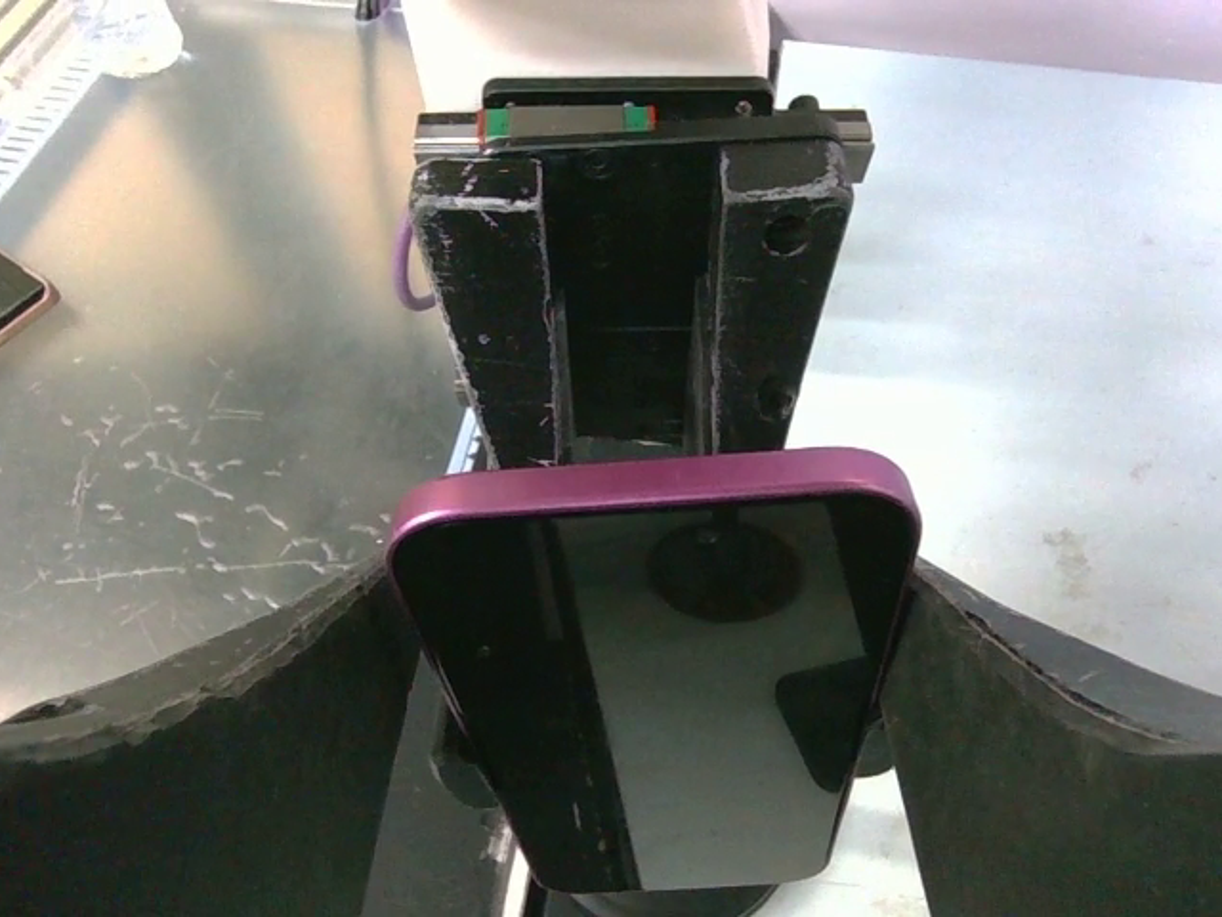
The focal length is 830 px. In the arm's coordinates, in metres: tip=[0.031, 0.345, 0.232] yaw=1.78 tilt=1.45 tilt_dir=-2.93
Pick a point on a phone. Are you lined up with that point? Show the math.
Phone: pixel (650, 600)
Going straight down, the gripper lands at: (649, 794)
Error right in the picture ≈ 0.002 m
Error up in the picture ≈ -0.020 m (measured in the arm's xy plane; from this camera angle, the point appears above the landing spot)
Picture right, in the arm's axes = (cos(yaw), sin(yaw)) = (cos(1.78), sin(1.78)) = (-0.208, 0.978)
Picture up, in the arm's axes = (-sin(yaw), cos(yaw)) = (-0.978, -0.208)
Move = error right * picture right + error up * picture up = 0.002 * (-0.208, 0.978) + (-0.020) * (-0.978, -0.208) = (0.019, 0.006) m
Target = tip + move = (0.031, 0.345) + (0.019, 0.006) = (0.050, 0.351) m
Length of the move = sqrt(0.019^2 + 0.006^2) = 0.01992 m
Lined up (within 0.02 m)? 0.01992 < 0.02, so yes
